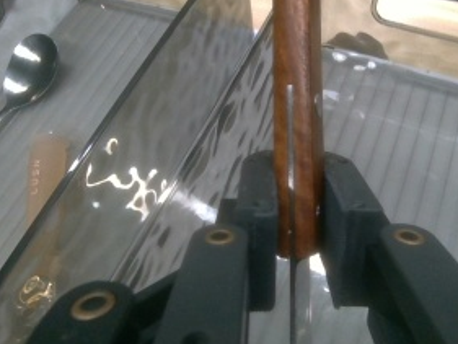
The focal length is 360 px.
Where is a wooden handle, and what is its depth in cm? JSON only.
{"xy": [295, 83], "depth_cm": 9.1}
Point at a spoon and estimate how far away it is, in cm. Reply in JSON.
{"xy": [8, 90], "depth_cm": 22.1}
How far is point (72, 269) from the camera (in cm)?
13.7
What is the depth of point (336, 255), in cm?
7.9
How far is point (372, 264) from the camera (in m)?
0.072
